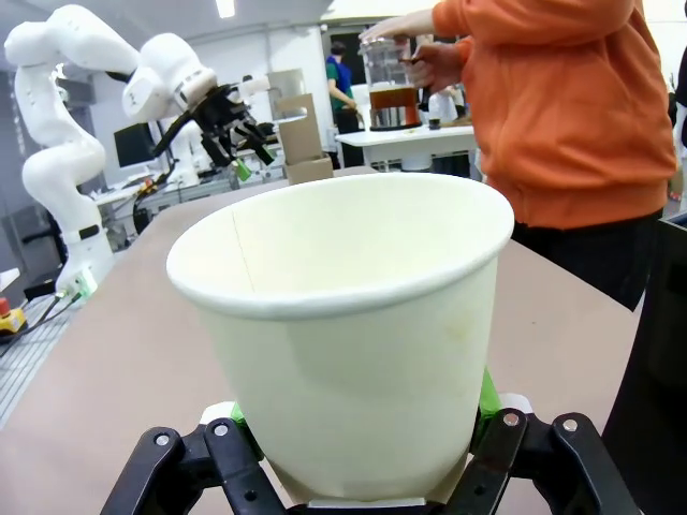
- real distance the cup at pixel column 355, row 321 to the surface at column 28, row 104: 100.4 centimeters
